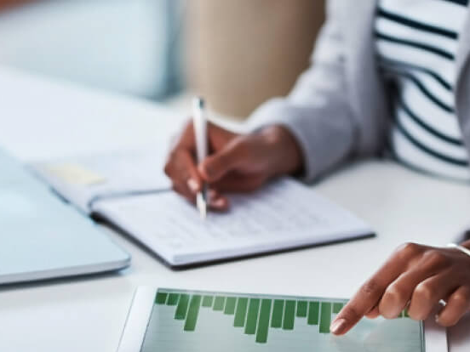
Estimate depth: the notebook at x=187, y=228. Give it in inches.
~43.5 inches

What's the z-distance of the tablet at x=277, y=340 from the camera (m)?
~0.946 meters

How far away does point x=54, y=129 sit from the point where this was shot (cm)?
~137.8 centimeters

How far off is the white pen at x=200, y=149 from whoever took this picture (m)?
~1.194 meters

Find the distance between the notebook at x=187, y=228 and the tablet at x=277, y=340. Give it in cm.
~18.5 centimeters

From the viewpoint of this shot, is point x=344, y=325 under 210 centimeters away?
yes

